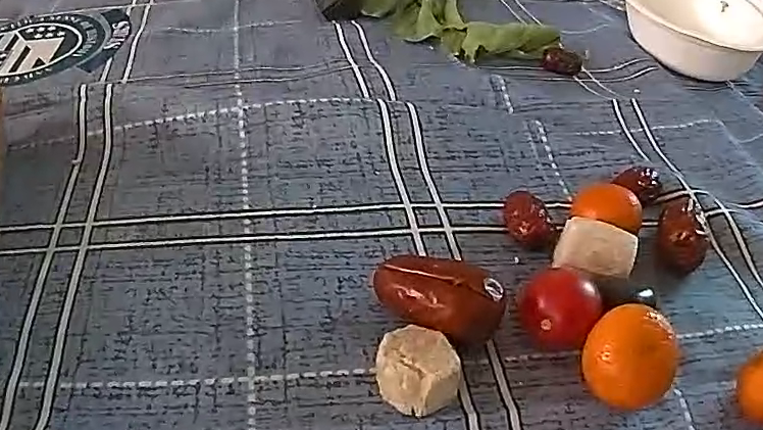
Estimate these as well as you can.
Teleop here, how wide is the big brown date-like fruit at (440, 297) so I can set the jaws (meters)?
0.026 meters

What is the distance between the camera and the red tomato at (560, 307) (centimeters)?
20.8 centimeters

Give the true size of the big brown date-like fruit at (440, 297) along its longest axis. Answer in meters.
0.047 meters

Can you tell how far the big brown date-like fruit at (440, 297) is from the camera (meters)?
0.207 meters

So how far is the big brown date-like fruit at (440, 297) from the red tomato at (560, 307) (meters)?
0.044 meters

